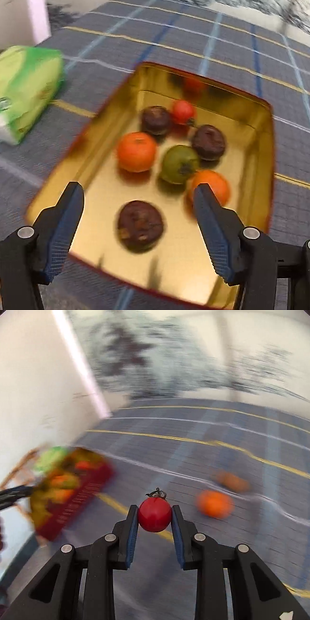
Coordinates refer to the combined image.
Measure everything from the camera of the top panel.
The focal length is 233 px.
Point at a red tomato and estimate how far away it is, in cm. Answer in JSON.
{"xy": [182, 111], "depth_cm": 26.4}
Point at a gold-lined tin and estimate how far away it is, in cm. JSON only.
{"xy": [98, 131], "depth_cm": 23.6}
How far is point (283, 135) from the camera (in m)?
0.28
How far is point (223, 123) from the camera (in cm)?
29.1
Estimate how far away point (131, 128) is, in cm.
27.7
